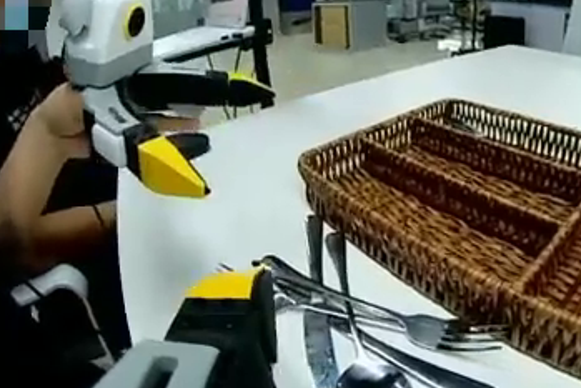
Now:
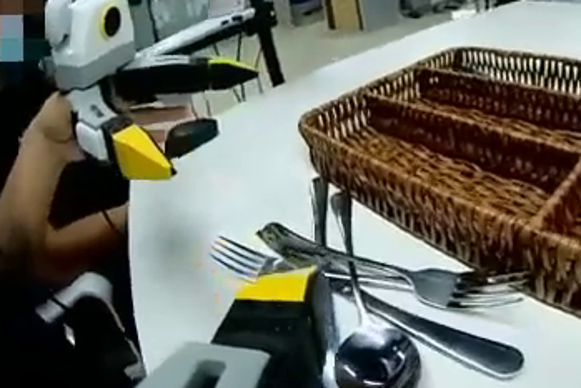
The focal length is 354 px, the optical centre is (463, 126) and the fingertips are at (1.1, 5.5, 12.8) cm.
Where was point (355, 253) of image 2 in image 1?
[351, 294]
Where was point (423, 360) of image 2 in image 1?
out of view
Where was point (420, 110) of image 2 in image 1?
[414, 164]
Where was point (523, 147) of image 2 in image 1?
[507, 212]
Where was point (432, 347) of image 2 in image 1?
[422, 382]
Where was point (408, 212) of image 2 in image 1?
[402, 261]
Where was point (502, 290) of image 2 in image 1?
[483, 338]
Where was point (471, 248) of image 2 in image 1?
[458, 300]
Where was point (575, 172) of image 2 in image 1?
[553, 243]
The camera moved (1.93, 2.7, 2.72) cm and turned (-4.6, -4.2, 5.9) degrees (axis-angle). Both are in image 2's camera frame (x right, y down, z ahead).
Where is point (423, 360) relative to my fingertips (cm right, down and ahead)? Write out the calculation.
In image 1: out of view, so can't triangulate
Depth by eye ≈ 14.8 cm
Right of the camera ≈ -2.0 cm
Down from the camera ≈ 11.8 cm
Offset = (right, down, depth) - fingertips = (-2.0, 11.8, 14.8) - (1.1, 5.5, 12.8) = (-3.1, 6.3, 2.0) cm
Would closing now pinch that exact spot? no
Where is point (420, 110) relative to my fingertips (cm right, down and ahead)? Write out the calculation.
In image 1: (414, 164)
Lens distortion: small
With the camera's turn undone = (414, 164) rotated by (4.6, 4.2, -5.9) degrees = (443, 139)
Disparity in y = 139 - 110 = 29 px
Pixels from centre = 139 - 126 = 13 px
Depth = (focal length * move down - pixels from centre * move ahead) / disparity = (354 * 2.7 - 13 * 2.72) / 29 = (955.8 - 35.36) / 29 = 920.44 / 29 = 31.7 cm
Right of the camera = (x - centre x) * depth / focal length = (420 - 463) * 31.7 / 354 = -3.9 cm
Down from the camera = (y - centre y) * depth / focal length = (110 - 126) * 31.7 / 354 = -1.4 cm
Offset = (right, down, depth) - fingertips = (-3.9, -1.4, 31.7) - (1.1, 5.5, 12.8) = (-5.0, -6.9, 18.9) cm
Would closing now pinch that exact spot? no
